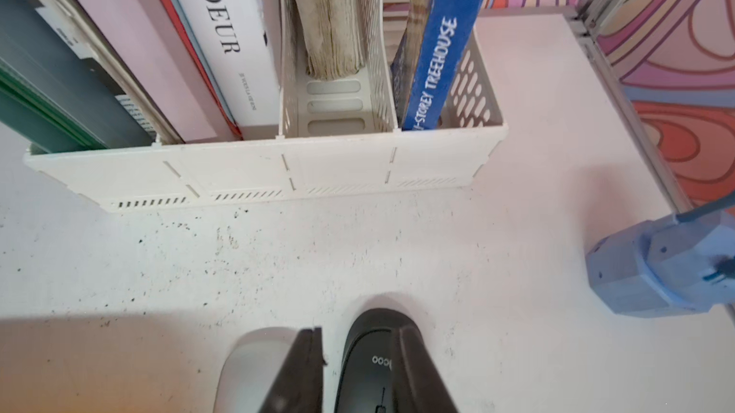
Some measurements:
gripper tip distance to the broad black plastic mouse seen at (365, 412) - 6.4 inches
